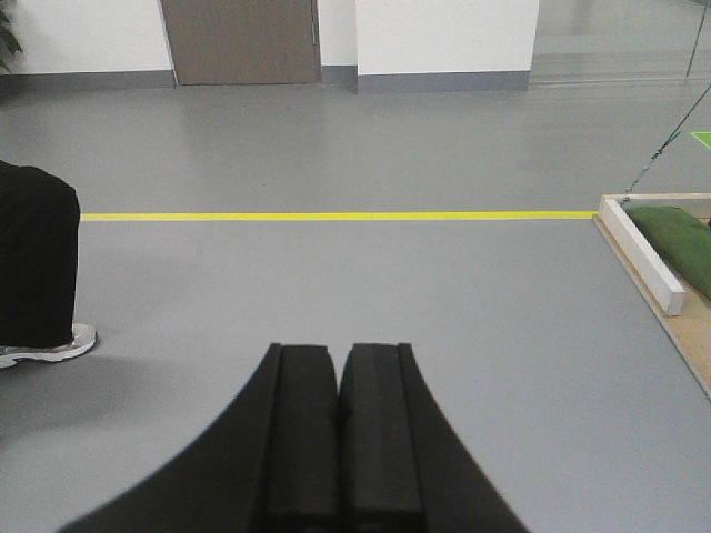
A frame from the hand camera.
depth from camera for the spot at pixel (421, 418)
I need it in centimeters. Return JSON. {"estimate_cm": 11.2}
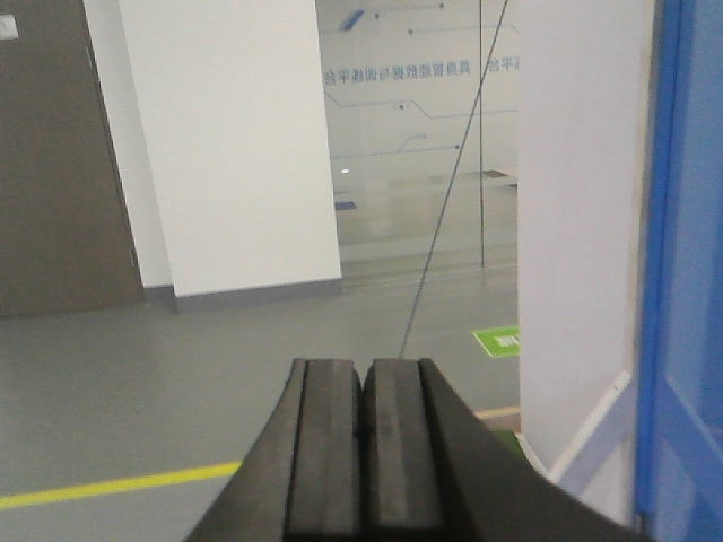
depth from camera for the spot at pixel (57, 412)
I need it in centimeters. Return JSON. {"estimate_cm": 233.6}
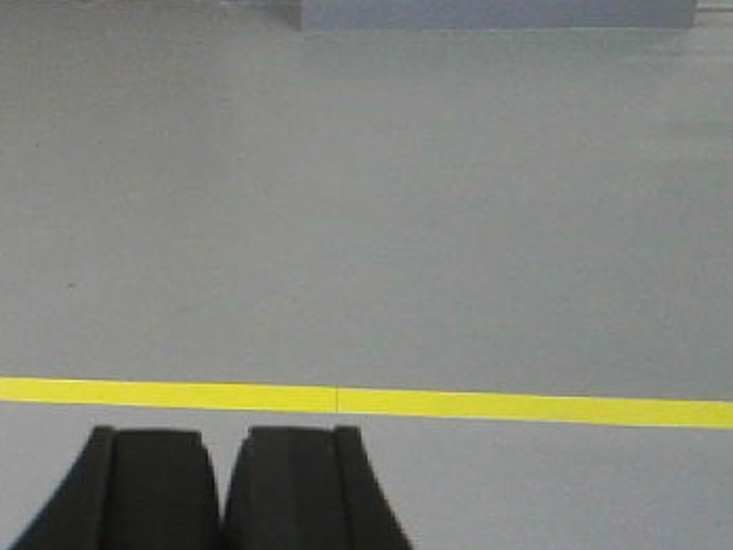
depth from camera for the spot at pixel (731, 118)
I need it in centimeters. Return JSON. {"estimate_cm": 219.2}
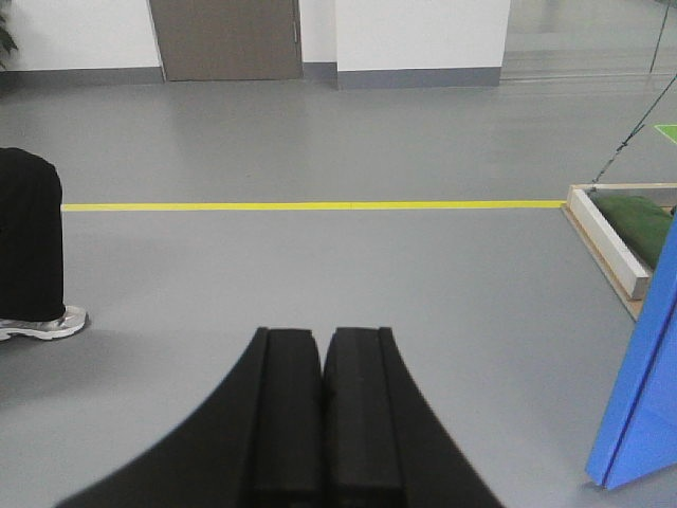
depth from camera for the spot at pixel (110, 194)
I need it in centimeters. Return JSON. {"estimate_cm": 213.4}
